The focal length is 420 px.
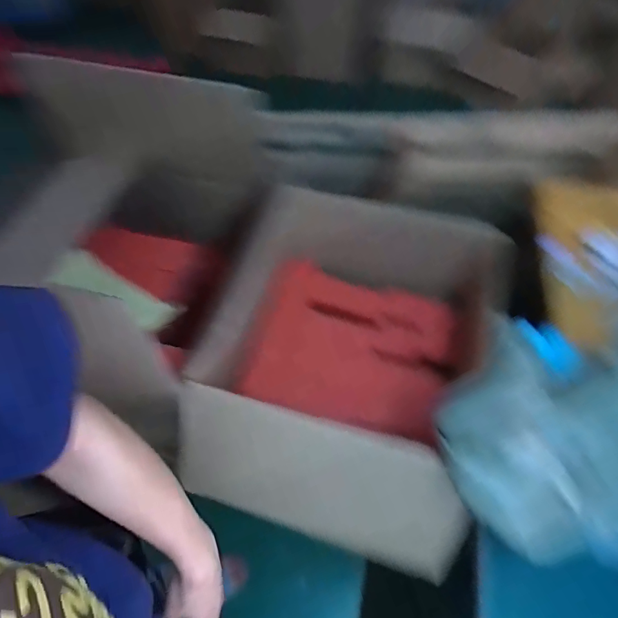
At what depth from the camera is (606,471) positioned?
0.524 meters

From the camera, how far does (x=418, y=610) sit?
3.861 feet

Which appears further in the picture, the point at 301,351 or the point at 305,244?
the point at 301,351

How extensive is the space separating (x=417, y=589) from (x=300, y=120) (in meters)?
1.287

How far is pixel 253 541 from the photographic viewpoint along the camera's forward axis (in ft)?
3.887

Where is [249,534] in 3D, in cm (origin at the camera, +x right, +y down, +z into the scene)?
(-16.7, 63.2, 118.7)

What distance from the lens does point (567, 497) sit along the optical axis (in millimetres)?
508

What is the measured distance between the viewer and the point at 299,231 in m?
0.920

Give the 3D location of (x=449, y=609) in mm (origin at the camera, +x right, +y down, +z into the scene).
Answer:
(382, 813, 1148)

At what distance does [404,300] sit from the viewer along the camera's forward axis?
1100mm

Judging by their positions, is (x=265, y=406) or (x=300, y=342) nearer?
(x=265, y=406)

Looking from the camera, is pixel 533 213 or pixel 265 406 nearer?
pixel 265 406

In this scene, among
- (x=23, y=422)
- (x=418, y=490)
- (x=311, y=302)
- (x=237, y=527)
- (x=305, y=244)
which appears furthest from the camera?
(x=237, y=527)

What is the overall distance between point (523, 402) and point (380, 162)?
2.191 ft

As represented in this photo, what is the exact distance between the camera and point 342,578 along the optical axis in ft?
3.733

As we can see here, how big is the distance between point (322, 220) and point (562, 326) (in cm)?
50.6

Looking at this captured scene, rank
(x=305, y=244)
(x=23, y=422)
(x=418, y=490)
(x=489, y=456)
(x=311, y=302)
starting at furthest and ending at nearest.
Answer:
(x=311, y=302) > (x=305, y=244) > (x=418, y=490) > (x=489, y=456) > (x=23, y=422)

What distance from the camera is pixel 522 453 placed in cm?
53.4

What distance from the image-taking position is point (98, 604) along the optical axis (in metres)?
0.319

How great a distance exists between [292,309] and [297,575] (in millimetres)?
734

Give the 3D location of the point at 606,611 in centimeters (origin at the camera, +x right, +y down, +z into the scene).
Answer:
(43.4, 44.3, 61.9)

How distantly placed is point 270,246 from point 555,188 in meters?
0.710

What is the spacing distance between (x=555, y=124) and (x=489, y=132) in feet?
0.458
